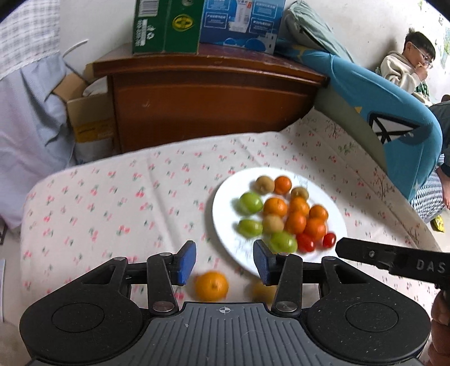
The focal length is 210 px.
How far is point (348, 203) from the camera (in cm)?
35.0
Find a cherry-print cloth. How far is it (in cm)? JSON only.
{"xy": [135, 206], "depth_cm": 27.1}
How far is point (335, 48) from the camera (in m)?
0.40
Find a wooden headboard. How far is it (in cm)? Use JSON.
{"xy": [219, 90], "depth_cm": 37.4}
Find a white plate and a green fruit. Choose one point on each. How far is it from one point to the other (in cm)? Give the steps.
White plate: at (225, 218), depth ~ 27.0 cm
Green fruit: at (249, 229), depth ~ 25.2 cm
Gap across the image ~ 3.1 cm
Depth gap = 27.0 - 25.2 = 1.8 cm
Total distance = sqrt(gap across the image**2 + depth gap**2) = sqrt(3.1**2 + 1.8**2) = 3.6 cm
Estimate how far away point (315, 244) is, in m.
0.25
